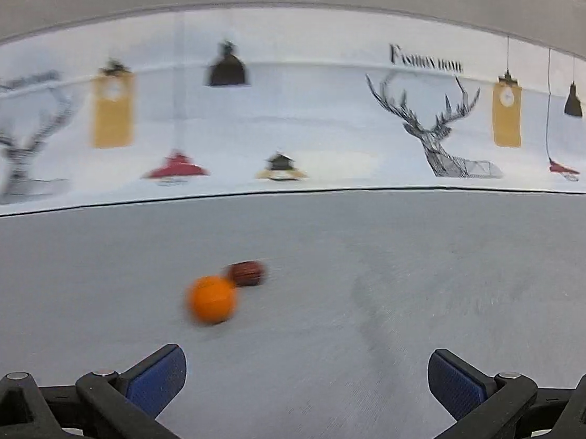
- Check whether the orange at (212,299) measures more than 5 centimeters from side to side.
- No
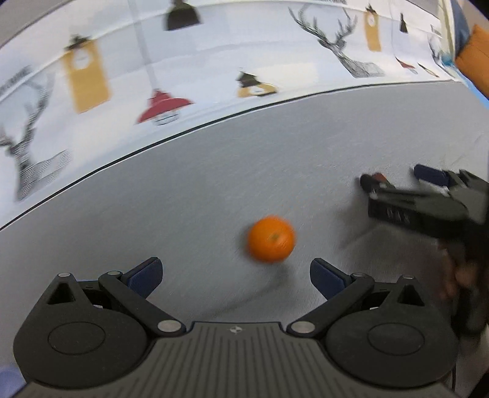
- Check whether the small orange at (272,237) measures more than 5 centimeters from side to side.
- No
